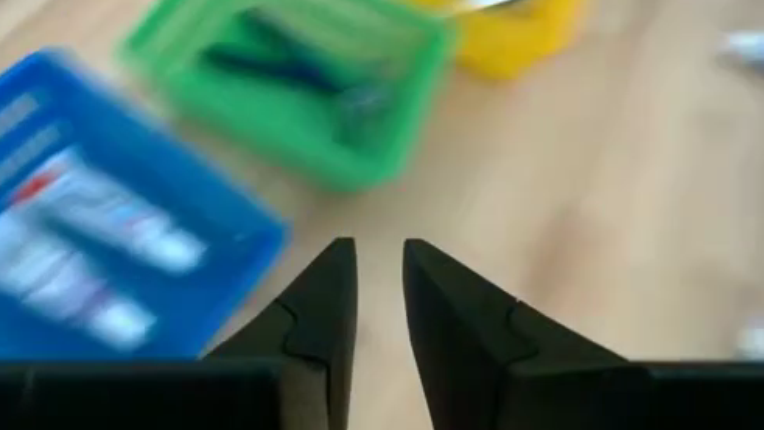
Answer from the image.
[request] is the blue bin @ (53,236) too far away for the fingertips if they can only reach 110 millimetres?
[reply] Yes.
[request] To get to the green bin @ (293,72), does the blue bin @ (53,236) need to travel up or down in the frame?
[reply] Up.
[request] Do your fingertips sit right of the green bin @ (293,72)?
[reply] Yes.
